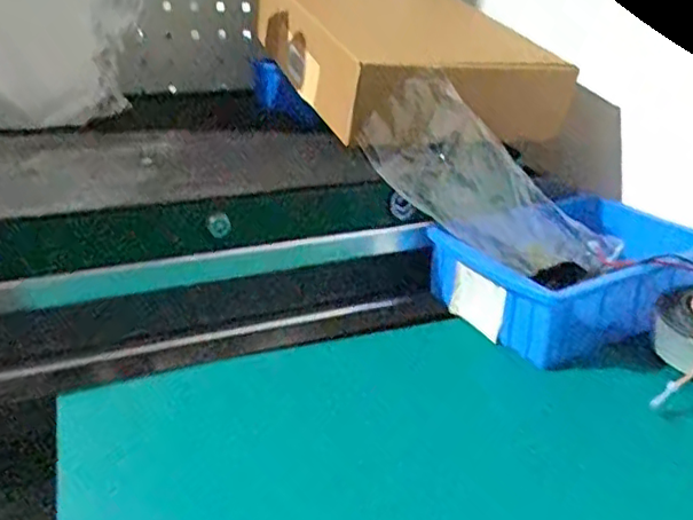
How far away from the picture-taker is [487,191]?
2.185 ft

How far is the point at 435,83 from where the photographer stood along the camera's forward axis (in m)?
0.635

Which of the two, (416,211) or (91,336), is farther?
(416,211)

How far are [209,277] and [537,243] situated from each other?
32.8cm

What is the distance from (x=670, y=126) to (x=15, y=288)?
93.7 cm

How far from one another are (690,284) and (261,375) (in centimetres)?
38.4

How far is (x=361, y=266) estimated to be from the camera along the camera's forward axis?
2.241 ft

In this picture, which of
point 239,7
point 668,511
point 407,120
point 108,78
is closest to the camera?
point 668,511

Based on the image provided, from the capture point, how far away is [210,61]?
1058 mm

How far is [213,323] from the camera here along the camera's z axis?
23.80 inches

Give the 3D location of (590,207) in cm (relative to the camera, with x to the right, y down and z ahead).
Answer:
(26.5, -5.7, 73.9)

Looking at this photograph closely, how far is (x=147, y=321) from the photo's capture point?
1.878 feet

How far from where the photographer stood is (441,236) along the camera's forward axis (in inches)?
25.90

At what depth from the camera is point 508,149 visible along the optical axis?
0.688 m

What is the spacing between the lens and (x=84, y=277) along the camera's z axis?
0.540 m

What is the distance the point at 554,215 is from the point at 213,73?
2.038ft

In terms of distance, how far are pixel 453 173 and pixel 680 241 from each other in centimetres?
28.0

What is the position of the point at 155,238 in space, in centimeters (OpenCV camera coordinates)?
(-16.2, -1.8, 57.8)

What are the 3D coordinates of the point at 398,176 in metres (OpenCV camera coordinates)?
(0.048, -0.077, 0.634)

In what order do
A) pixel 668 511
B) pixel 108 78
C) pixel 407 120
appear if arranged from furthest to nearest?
1. pixel 108 78
2. pixel 407 120
3. pixel 668 511

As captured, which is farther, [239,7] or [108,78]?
[239,7]

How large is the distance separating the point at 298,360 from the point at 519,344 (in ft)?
0.630

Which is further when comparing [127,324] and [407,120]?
[407,120]
